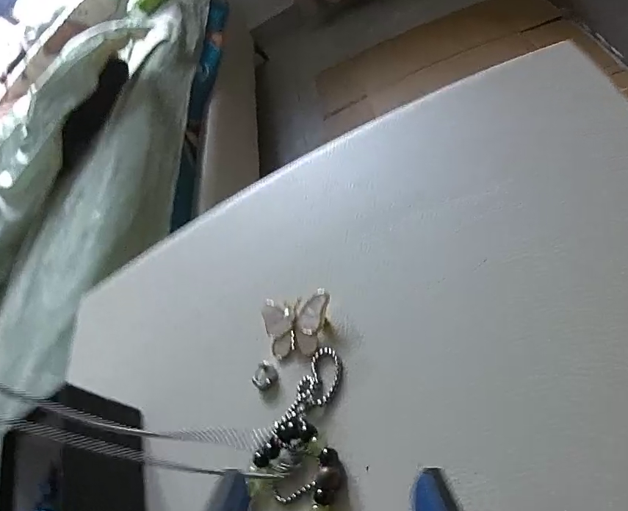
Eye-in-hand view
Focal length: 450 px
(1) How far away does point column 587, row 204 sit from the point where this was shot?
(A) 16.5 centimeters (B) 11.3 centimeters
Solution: A
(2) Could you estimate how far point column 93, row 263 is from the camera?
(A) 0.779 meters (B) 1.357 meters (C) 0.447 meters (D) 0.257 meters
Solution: C
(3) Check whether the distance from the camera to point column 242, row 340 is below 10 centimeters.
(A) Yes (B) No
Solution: B
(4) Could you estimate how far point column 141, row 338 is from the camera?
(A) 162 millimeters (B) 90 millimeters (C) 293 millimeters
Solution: C
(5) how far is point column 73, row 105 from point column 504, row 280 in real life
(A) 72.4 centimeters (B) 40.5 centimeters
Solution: A
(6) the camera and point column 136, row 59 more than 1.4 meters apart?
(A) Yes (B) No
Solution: B
